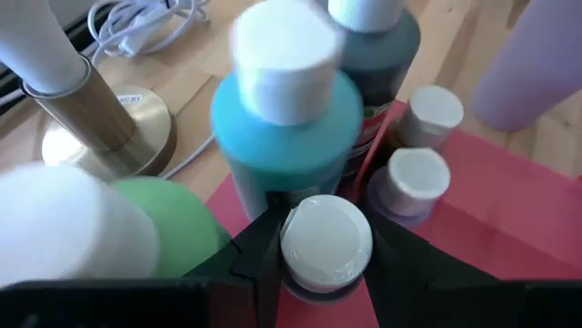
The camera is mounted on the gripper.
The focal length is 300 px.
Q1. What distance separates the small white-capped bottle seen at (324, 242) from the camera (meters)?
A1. 0.088 meters.

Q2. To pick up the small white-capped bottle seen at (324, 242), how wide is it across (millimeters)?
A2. 27 millimeters.

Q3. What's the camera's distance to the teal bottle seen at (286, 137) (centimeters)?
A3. 8.5 centimeters.

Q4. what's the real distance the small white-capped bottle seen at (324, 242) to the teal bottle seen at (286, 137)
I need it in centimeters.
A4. 3.3 centimeters.

